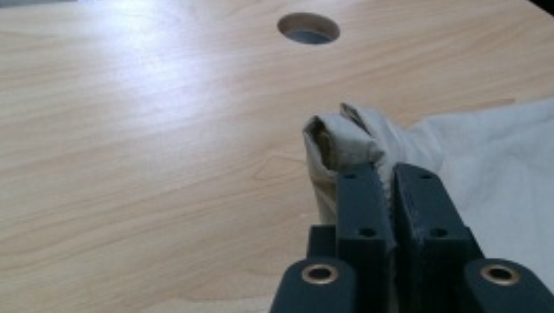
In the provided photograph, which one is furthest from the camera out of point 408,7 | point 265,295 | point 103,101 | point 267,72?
point 408,7

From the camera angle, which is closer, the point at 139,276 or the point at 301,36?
the point at 139,276

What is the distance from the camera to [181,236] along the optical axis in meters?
0.217

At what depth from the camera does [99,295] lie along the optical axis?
195 millimetres

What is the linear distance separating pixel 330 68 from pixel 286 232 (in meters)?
0.149

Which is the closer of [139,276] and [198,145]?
[139,276]

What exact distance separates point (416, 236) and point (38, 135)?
0.239 m

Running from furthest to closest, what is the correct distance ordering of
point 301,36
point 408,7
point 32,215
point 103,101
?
point 408,7, point 301,36, point 103,101, point 32,215

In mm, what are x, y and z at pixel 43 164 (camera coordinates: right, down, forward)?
(-116, 5, 247)

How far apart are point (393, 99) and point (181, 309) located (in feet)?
0.628

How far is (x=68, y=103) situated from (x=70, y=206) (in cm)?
8.0

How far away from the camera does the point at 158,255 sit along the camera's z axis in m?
0.210

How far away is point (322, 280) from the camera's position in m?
0.069

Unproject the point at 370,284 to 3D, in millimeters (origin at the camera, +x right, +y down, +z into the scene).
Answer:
(16, 22, 76)

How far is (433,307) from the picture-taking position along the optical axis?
0.074m

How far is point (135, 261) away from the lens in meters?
0.207

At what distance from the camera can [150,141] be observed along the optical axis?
10.33 inches

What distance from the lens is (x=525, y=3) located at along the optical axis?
1.432 feet

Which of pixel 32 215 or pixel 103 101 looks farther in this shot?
pixel 103 101

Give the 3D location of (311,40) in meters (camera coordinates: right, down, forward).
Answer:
(0.028, -0.088, 0.353)

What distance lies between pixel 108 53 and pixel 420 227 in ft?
0.957

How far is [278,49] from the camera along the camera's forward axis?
13.40 inches

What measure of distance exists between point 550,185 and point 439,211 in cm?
19.7
